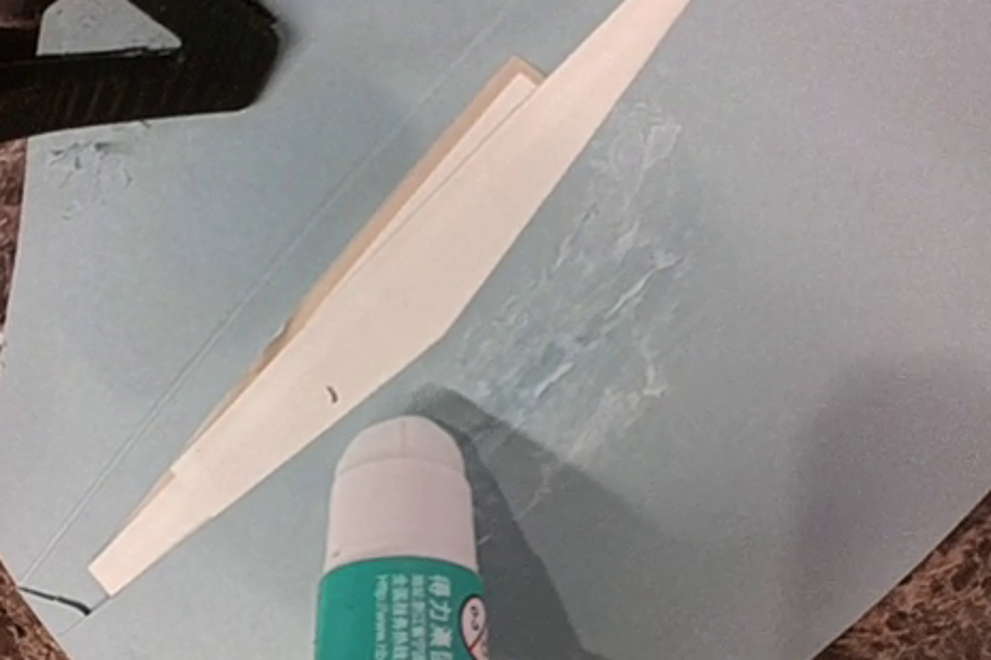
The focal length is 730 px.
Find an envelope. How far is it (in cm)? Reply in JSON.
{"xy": [793, 310], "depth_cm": 9.9}
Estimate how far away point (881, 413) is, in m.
0.096
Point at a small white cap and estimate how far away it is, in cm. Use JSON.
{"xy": [400, 492], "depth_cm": 9.6}
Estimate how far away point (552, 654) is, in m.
0.110
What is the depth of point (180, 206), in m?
0.125
